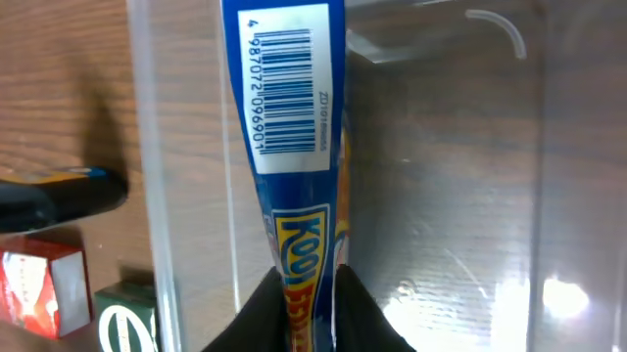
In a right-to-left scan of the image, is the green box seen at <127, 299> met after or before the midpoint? after
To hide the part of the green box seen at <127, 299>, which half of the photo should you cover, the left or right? left
